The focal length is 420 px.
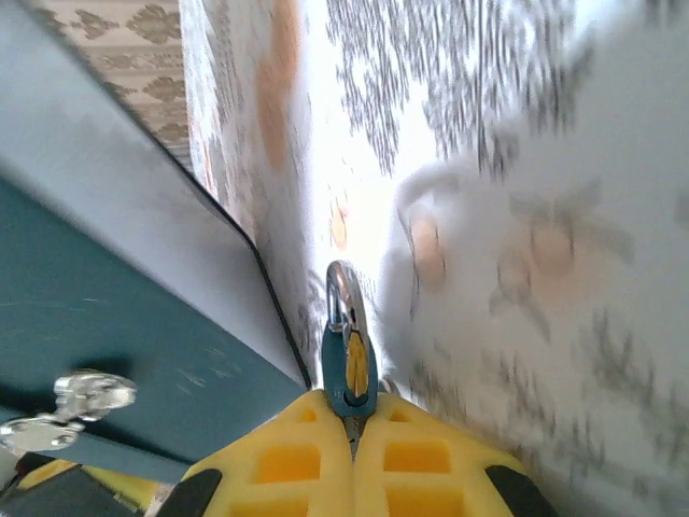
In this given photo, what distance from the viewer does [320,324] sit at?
6.51 inches

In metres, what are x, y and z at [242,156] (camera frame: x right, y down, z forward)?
(-0.064, -0.062, 0.255)

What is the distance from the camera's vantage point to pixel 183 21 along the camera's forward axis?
0.43 meters

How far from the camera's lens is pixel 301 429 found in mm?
75

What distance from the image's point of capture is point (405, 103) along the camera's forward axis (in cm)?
7.9

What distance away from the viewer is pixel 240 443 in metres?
0.07

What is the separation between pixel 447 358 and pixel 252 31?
0.16m

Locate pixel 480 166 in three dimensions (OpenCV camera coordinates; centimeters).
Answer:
(2.0, -1.4, 6.3)

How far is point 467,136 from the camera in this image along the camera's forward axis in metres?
0.07

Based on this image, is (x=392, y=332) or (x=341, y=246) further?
(x=341, y=246)

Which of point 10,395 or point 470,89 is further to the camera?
point 10,395

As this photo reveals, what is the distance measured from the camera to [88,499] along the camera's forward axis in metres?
0.18

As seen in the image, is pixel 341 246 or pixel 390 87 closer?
pixel 390 87

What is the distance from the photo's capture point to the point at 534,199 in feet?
0.18

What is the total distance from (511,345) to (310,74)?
0.311ft

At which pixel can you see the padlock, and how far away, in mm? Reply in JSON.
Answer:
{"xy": [348, 361], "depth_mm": 84}

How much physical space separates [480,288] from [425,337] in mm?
24

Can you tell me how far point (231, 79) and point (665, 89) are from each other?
23.7 centimetres
